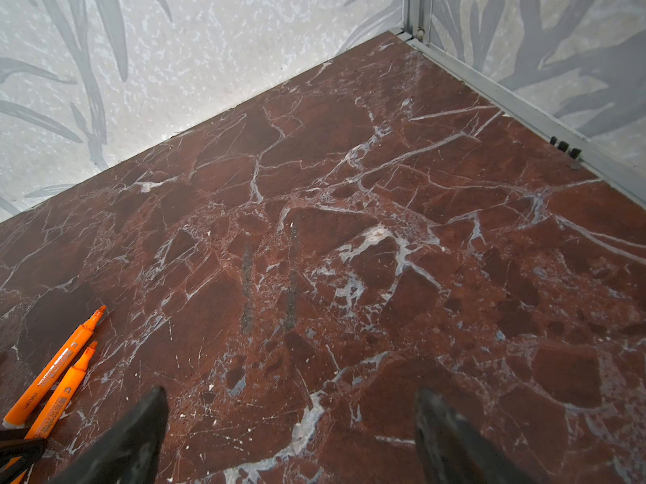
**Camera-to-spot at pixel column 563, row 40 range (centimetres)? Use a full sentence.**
Measured from the camera, the spot at pixel column 563, row 40 is 31.6 cm away.

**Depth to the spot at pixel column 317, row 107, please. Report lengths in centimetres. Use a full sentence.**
In this image, the depth of the spot at pixel column 317, row 107 is roughly 38.9 cm.

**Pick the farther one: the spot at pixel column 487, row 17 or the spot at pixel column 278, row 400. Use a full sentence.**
Of the spot at pixel column 487, row 17 and the spot at pixel column 278, row 400, the camera is farther from the spot at pixel column 487, row 17.

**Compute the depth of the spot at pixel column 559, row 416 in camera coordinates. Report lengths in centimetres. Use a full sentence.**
The spot at pixel column 559, row 416 sits 17.5 cm from the camera.

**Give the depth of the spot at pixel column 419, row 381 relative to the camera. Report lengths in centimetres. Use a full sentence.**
The spot at pixel column 419, row 381 has a depth from the camera of 19.5 cm.

